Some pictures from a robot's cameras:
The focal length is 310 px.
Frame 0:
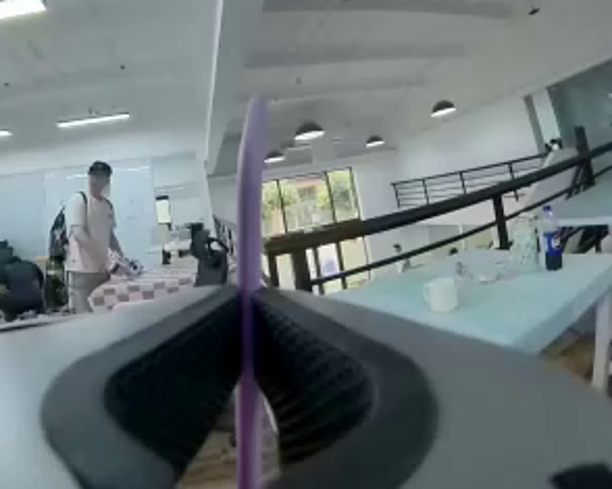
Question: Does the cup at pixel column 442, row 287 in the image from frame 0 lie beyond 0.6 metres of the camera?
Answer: yes

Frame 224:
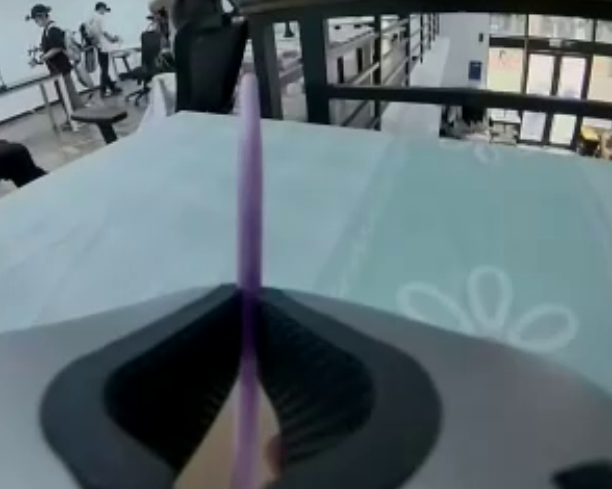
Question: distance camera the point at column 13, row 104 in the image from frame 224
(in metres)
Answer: 3.43

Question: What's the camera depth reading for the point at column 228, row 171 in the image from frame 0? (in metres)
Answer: 7.15

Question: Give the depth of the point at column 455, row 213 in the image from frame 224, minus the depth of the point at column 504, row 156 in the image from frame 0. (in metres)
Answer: -5.74

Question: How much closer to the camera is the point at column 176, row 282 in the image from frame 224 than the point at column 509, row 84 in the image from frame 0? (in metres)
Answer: 4.87

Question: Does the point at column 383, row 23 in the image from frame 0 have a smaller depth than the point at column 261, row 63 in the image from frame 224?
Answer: no

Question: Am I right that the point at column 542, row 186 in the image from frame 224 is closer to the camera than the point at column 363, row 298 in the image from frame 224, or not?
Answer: no

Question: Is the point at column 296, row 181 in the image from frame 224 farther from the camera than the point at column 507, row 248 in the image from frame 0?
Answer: no

